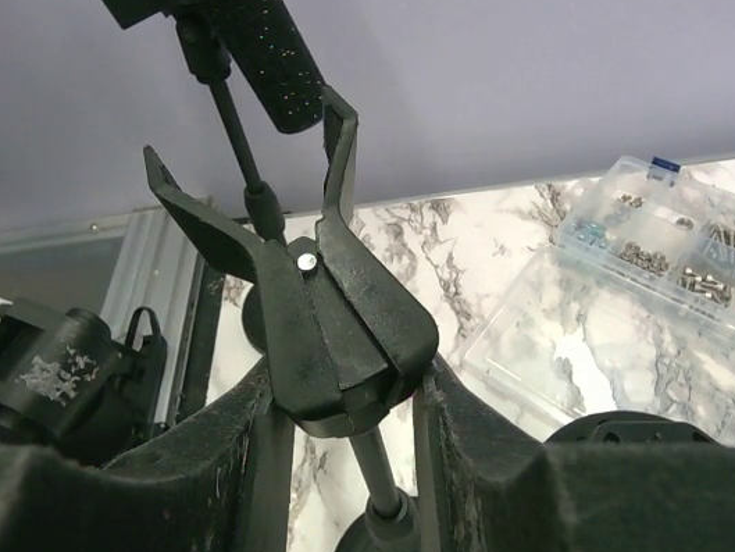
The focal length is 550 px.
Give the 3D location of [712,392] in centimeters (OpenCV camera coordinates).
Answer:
(26.2, 8.9, 40.4)

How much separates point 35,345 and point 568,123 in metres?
0.527

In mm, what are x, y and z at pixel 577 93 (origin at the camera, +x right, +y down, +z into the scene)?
(215, -187, 554)

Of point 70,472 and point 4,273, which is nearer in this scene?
point 70,472

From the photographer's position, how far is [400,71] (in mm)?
527

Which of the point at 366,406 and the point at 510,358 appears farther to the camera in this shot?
the point at 510,358

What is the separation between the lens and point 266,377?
0.116 meters

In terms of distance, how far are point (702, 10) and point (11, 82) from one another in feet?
2.150

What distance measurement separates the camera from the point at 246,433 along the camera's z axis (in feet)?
0.290

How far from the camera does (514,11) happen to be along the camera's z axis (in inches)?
19.33

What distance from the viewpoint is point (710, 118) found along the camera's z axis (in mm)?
587

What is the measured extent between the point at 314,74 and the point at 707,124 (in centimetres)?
49.9

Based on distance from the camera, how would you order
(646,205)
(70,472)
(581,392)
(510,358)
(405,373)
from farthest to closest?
1. (646,205)
2. (510,358)
3. (581,392)
4. (405,373)
5. (70,472)

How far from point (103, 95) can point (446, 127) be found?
0.344 meters

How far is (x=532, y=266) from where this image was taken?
50.8 centimetres

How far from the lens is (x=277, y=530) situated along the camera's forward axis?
4.42 inches

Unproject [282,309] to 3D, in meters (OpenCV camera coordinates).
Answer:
(-0.018, 0.007, 0.114)

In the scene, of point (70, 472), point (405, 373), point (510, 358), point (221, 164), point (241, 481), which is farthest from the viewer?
point (221, 164)

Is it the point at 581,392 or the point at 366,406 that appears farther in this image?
the point at 581,392

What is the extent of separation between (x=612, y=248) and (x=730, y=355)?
132mm

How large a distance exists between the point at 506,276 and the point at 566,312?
64 millimetres

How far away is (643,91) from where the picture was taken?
1.827ft

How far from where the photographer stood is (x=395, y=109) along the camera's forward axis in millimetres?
557
